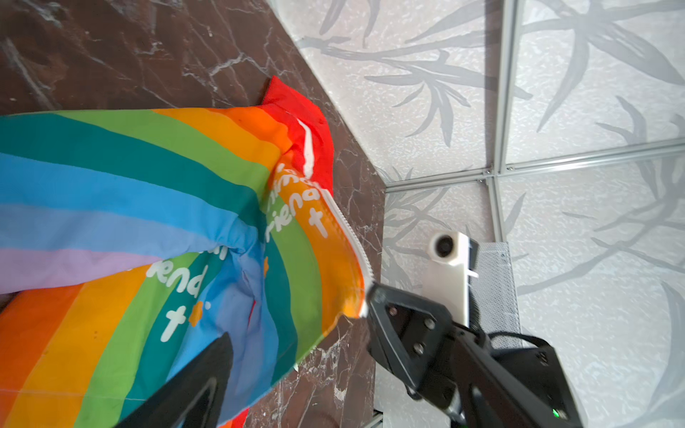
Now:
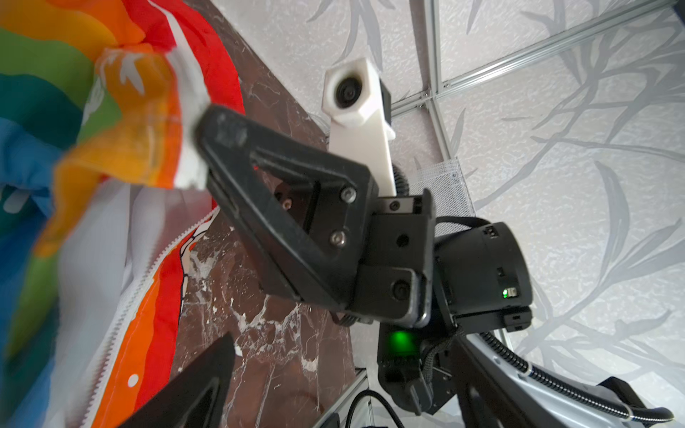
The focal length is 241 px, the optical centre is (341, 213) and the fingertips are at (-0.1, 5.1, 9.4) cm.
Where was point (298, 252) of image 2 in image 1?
[397, 353]
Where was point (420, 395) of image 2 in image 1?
out of view
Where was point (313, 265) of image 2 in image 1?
[403, 362]
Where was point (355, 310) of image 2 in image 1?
[420, 393]
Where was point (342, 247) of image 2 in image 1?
[419, 354]
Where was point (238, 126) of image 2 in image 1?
[382, 292]
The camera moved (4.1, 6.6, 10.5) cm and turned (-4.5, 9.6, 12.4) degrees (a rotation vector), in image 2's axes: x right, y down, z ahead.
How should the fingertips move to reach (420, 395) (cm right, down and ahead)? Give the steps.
Match in image 1: out of view, so can't triangulate
Depth by eye ~ 18.1 cm
Right of the camera ~ 5.9 cm
Down from the camera ~ 12.8 cm
Offset = (right, down, depth) - fingertips = (5.9, 12.8, 18.1) - (-0.1, 5.1, 9.4) = (6.0, 7.7, 8.7) cm
Would closing now pinch that exact spot? no
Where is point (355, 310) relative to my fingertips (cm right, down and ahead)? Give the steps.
Match in image 1: (420, 393)
Lens distortion: small, but non-square pixels can throw off triangulation
Depth by eye ~ 10.1 cm
Right of the camera ~ 0.6 cm
Down from the camera ~ 3.8 cm
Offset = (right, down, depth) - fingertips = (0.6, 3.8, 10.1) - (-0.1, 5.1, 9.4) = (0.7, -1.3, 0.7) cm
Would closing now pinch that exact spot? maybe
